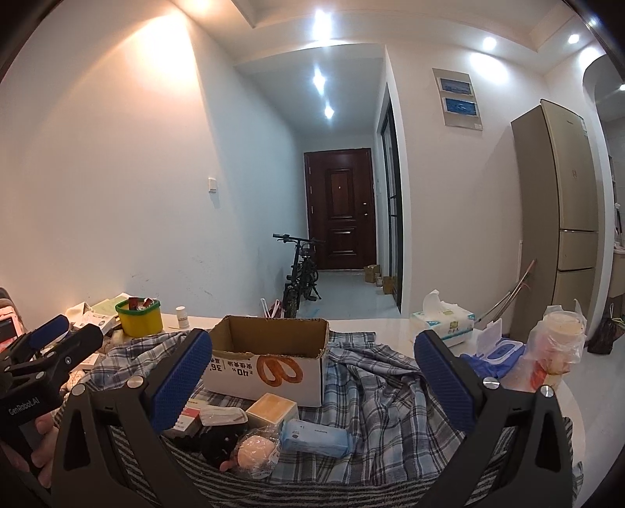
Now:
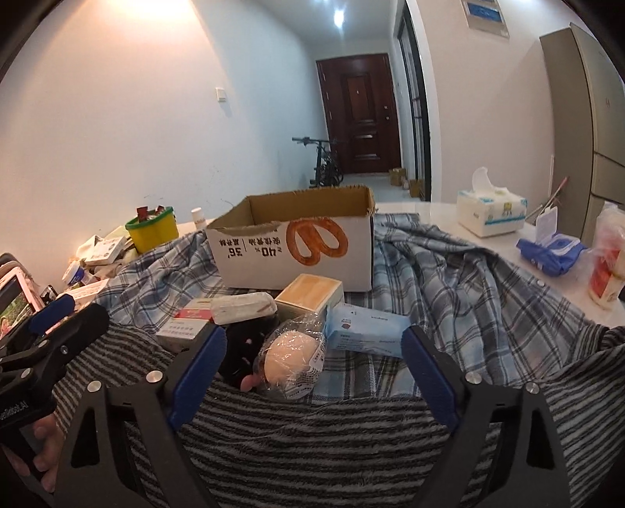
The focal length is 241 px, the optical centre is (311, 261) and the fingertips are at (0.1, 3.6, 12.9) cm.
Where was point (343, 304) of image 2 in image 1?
[295, 420]
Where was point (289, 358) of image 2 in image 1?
[255, 454]
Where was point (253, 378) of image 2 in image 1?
[229, 463]
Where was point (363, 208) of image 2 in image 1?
[317, 347]
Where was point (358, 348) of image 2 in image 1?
[304, 450]
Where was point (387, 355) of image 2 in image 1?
[326, 455]
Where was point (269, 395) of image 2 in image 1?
[240, 475]
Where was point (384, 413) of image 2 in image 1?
[317, 492]
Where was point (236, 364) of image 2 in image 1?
[217, 452]
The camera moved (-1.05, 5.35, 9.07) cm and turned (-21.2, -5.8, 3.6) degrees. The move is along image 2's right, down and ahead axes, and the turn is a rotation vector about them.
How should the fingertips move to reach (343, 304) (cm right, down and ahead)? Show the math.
Same point in image 1: (295, 420)
Lens distortion: too large to triangulate
Depth ≈ 20.9 cm
Right of the camera ≈ 2.8 cm
Down from the camera ≈ 3.9 cm
Offset = (right, down, depth) − fingertips = (2.8, 3.9, 20.9) − (0.1, 3.6, 12.9) = (2.7, 0.3, 8.0) cm
Between the fingers? no
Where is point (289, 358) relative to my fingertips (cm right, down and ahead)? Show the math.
Same point in image 1: (255, 454)
Lens distortion: too large to triangulate
Depth ≈ 16.5 cm
Right of the camera ≈ -1.6 cm
Down from the camera ≈ 7.1 cm
Offset = (right, down, depth) − fingertips = (-1.6, 7.1, 16.5) − (0.1, 3.6, 12.9) = (-1.7, 3.5, 3.6) cm
Between the fingers? no
